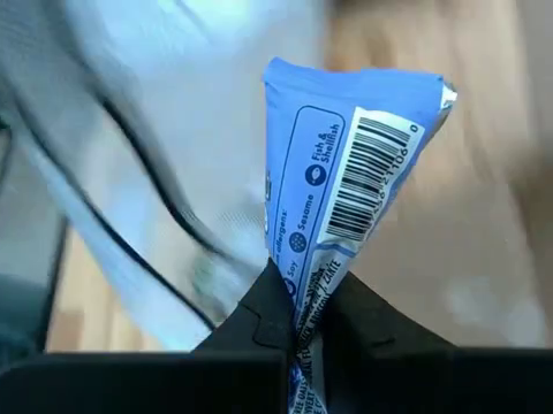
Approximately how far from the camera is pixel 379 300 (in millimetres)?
76

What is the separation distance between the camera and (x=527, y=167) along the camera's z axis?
0.28 metres

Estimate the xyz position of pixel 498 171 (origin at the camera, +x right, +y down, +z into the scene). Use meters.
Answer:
(0.165, -0.026, 0.282)

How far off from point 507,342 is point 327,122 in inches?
9.52

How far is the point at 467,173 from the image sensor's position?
0.954 feet

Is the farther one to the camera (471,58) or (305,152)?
(471,58)

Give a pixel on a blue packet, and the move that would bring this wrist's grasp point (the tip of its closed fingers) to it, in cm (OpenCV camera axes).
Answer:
[349,173], offset (0.8, -2.6, -3.0)

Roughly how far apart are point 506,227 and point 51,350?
462 mm

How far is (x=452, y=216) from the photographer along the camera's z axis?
0.934 feet

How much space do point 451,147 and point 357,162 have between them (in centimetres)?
25.7

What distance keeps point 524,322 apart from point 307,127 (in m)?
0.24

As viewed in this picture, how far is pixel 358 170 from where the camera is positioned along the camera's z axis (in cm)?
7.9

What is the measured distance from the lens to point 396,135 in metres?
0.08

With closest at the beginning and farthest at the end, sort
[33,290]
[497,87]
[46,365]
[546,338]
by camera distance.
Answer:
[46,365]
[546,338]
[497,87]
[33,290]

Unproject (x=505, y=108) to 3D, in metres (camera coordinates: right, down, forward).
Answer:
(0.178, -0.077, 0.295)

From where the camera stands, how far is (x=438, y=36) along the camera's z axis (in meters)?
0.34

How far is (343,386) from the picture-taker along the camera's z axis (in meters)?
0.07

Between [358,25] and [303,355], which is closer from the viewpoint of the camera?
[303,355]
